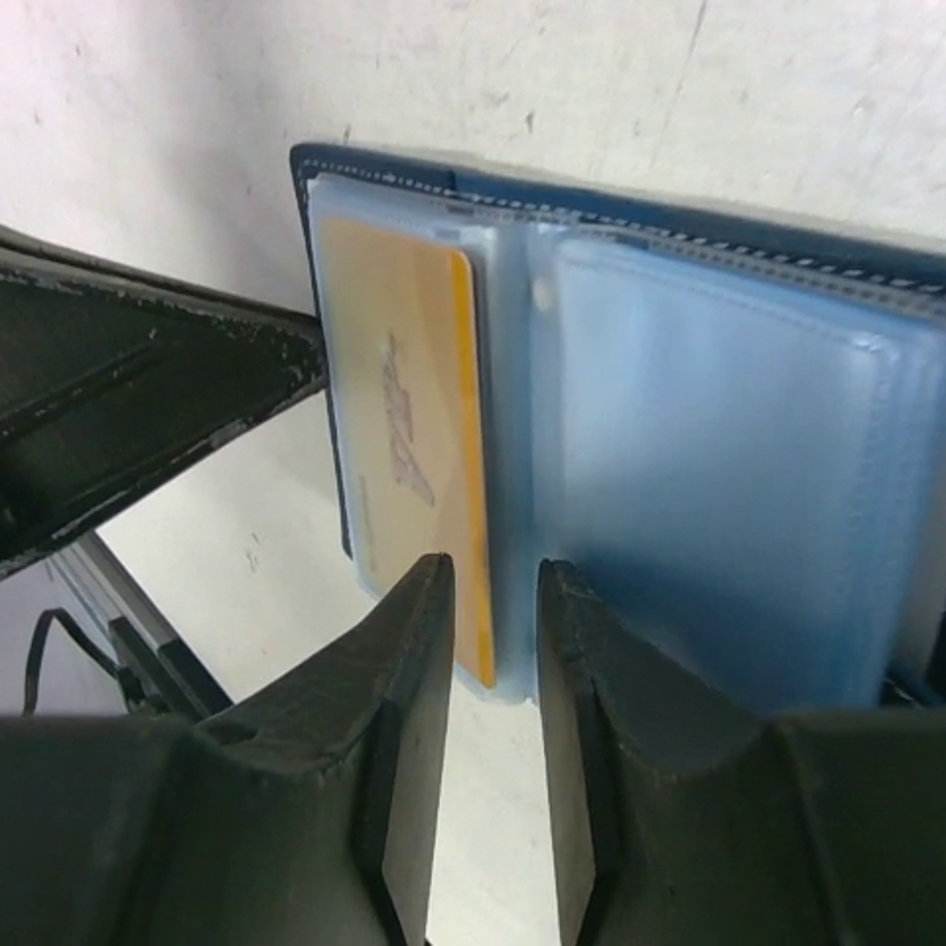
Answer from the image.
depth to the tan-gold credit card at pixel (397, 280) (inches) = 6
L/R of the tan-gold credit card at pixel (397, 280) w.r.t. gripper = left
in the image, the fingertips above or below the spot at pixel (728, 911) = above
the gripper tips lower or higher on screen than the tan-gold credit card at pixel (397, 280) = lower
